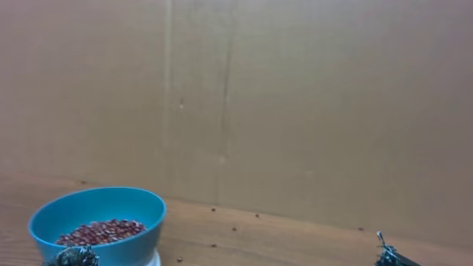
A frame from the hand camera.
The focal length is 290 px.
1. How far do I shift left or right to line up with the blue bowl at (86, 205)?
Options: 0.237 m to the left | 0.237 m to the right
0.237 m to the left
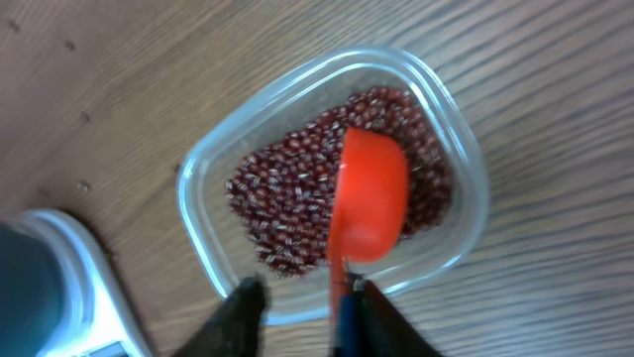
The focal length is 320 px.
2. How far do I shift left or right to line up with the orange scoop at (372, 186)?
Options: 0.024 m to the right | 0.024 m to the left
0.024 m to the right
